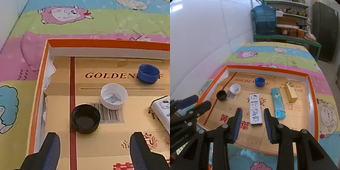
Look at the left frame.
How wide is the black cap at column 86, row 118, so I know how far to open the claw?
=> Approx. 3.0 cm.
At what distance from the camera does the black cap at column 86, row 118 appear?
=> Approx. 19.9 cm.
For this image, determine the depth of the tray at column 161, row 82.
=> Approx. 26.4 cm.
